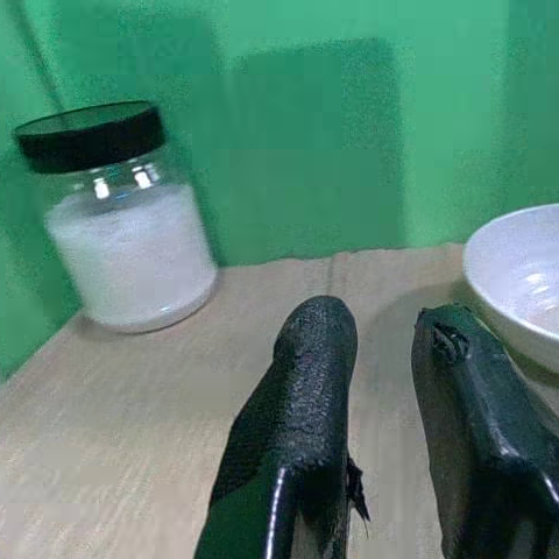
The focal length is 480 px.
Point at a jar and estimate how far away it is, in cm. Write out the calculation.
Position in the image: (122, 221)
Endpoints: (52, 239), (191, 192)
Apparent size = √((191 - 52)² + (239 - 192)²) = 147 px
True size ≈ 10.5 cm
Depth = focal length × true size / apparent size = 480 × 10.5 / 147 = 34.3 cm
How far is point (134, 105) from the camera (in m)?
0.355
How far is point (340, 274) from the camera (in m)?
0.419
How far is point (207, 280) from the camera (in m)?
0.402
